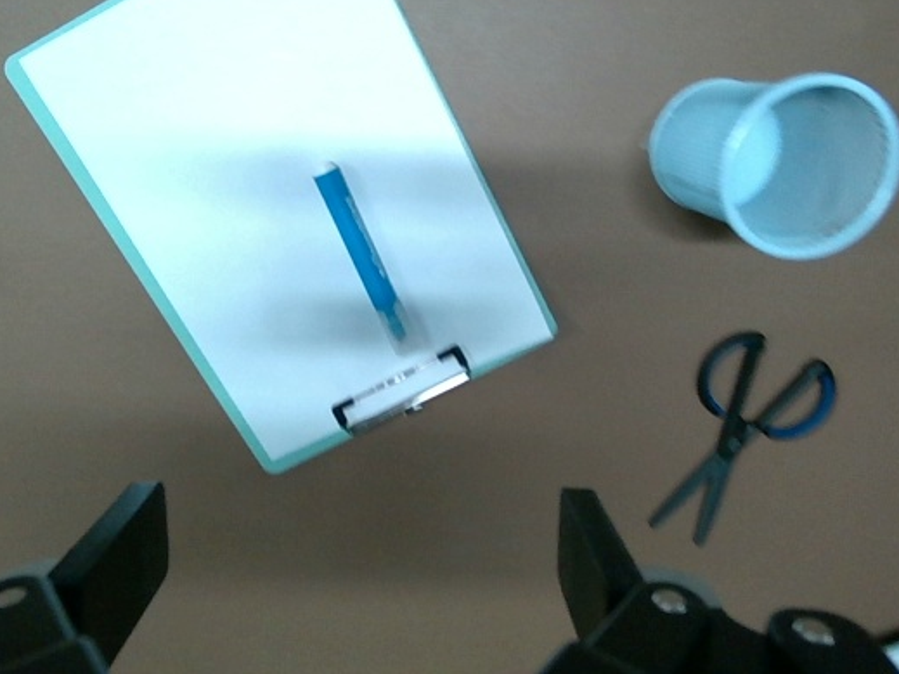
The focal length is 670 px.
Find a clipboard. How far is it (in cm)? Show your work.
Position in the image: (260, 63)
Edge pixels: (133, 268), (446, 103)
Apparent span = sqrt((446 - 133)^2 + (268 - 103)^2) = 354 px
True span: about 22.1 cm
Depth = focal length * true span / apparent span = 670 * 22.1 / 354 = 41.8 cm
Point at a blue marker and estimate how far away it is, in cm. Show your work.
Position in the image: (333, 187)
Edge pixels: (326, 172), (401, 340)
Apparent span = sqrt((401 - 326)^2 + (340 - 172)^2) = 184 px
True span: about 11.8 cm
Depth = focal length * true span / apparent span = 670 * 11.8 / 184 = 43.0 cm
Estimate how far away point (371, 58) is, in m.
0.397
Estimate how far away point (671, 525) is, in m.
0.484
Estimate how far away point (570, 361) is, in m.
0.450
